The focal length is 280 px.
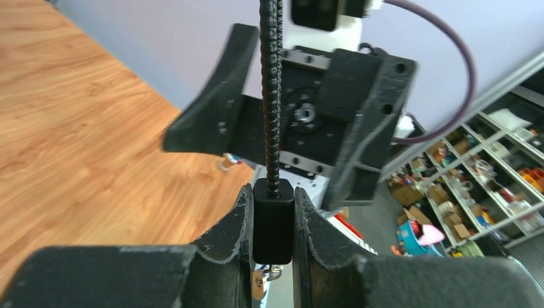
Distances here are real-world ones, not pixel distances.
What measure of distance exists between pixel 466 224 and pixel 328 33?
4.783m

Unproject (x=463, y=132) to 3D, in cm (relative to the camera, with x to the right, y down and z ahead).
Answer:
(355.6, -40.3, 514.2)

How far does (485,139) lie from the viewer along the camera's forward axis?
15.391 feet

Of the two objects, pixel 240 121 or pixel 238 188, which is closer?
pixel 240 121

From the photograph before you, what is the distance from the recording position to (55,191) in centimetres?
44.8

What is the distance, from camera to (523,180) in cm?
372.3

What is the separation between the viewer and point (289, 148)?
222 mm

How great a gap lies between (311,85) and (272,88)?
0.132m

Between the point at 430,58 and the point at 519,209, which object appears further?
the point at 519,209

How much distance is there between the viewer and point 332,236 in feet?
0.270

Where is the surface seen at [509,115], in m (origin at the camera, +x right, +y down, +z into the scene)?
(4.020, -0.646, 4.656)

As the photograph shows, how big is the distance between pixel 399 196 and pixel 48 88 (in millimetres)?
4829

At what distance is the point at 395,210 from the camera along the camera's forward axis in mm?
4356

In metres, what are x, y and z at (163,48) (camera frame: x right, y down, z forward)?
(-0.302, -0.295, 0.803)

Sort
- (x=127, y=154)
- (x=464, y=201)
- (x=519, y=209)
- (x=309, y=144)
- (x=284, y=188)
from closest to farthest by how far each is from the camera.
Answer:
(x=284, y=188) < (x=309, y=144) < (x=127, y=154) < (x=519, y=209) < (x=464, y=201)

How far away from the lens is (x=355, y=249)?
7.2 centimetres

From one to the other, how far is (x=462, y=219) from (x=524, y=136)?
1.669m

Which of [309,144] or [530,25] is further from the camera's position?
[530,25]

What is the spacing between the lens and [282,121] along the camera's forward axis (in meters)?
0.218

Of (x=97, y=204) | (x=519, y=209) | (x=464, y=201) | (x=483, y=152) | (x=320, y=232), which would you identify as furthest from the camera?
(x=483, y=152)

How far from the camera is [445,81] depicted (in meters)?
0.719

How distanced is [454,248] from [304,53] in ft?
14.679

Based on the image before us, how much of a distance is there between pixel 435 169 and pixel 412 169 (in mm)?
384
